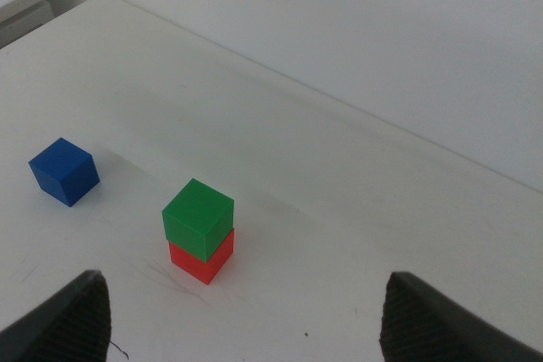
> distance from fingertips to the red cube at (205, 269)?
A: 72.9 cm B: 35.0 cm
B: 35.0 cm
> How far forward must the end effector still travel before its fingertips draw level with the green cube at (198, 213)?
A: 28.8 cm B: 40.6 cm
A: 28.8 cm
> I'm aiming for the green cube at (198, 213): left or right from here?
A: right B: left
B: left
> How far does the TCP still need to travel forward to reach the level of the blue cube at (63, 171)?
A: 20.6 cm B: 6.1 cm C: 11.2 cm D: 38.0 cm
D: 38.0 cm
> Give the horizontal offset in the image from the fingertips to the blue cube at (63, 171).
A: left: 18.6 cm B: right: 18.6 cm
A: left: 18.6 cm
